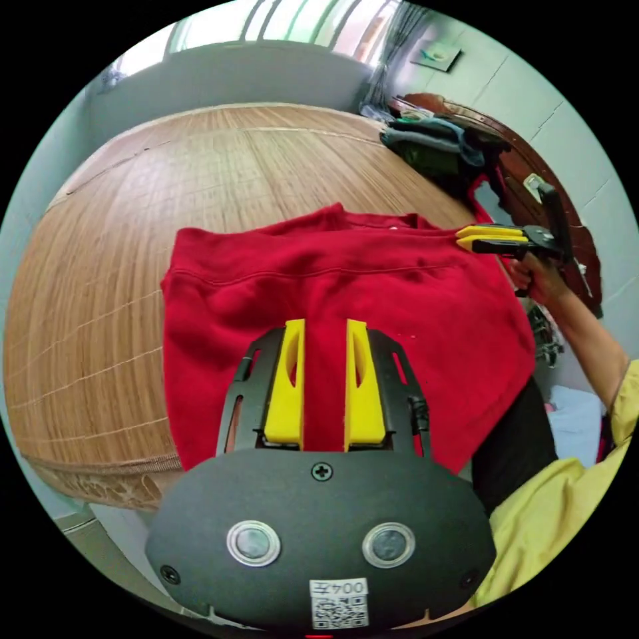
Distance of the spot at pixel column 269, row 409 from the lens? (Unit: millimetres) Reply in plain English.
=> In camera coordinates, the spot at pixel column 269, row 409 has a depth of 70 mm.
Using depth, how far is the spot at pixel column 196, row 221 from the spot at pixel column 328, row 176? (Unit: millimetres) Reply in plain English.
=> As the crow flies, the spot at pixel column 196, row 221 to the spot at pixel column 328, row 176 is 320 mm.
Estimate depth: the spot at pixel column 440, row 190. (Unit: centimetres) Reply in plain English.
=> The spot at pixel column 440, row 190 lies at roughly 60.6 cm from the camera.
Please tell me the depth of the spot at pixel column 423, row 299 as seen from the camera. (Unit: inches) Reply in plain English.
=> Seen from the camera, the spot at pixel column 423, row 299 lies at a depth of 9.3 in.
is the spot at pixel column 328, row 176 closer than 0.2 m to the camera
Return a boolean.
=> false
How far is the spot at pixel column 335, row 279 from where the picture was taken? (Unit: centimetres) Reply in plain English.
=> The spot at pixel column 335, row 279 lies at roughly 21.0 cm from the camera.
